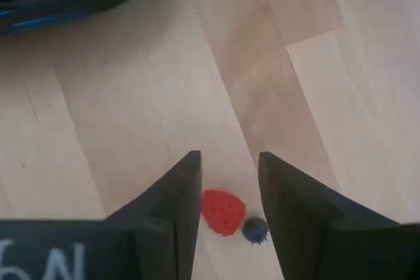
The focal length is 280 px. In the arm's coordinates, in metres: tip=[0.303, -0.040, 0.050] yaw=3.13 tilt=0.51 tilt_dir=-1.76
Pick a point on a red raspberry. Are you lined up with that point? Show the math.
Red raspberry: pixel (222, 211)
Going straight down, the gripper lands at: (212, 170)
Offset right in the picture ≈ 0.004 m
Offset up in the picture ≈ -0.023 m
Picture right, in the arm's axes = (cos(yaw), sin(yaw)) = (cos(3.13), sin(3.13)) = (-1.000, 0.012)
Picture up, in the arm's axes = (-sin(yaw), cos(yaw)) = (-0.012, -1.000)
Move = offset right * picture right + offset up * picture up = 0.004 * (-1.000, 0.012) + (-0.023) * (-0.012, -1.000) = (-0.004, 0.023) m
Target = tip + move = (0.303, -0.040) + (-0.004, 0.023) = (0.299, -0.017) m
Length of the move = sqrt((-0.004)^2 + 0.023^2) = 0.023 m
Lined up (within 0.02 m)? 0.023 >= 0.02, so no
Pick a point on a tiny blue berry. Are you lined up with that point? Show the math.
Tiny blue berry: pixel (254, 229)
Going straight down, the gripper lands at: (212, 170)
Offset right in the picture ≈ 0.024 m
Offset up in the picture ≈ -0.035 m
Picture right, in the arm's axes = (cos(yaw), sin(yaw)) = (cos(3.13), sin(3.13)) = (-1.000, 0.012)
Picture up, in the arm's axes = (-sin(yaw), cos(yaw)) = (-0.012, -1.000)
Move = offset right * picture right + offset up * picture up = 0.024 * (-1.000, 0.012) + (-0.035) * (-0.012, -1.000) = (-0.024, 0.035) m
Target = tip + move = (0.303, -0.040) + (-0.024, 0.035) = (0.279, -0.005) m
Length of the move = sqrt((-0.024)^2 + 0.035^2) = 0.042 m
Lined up (within 0.02 m)? 0.042 >= 0.02, so no
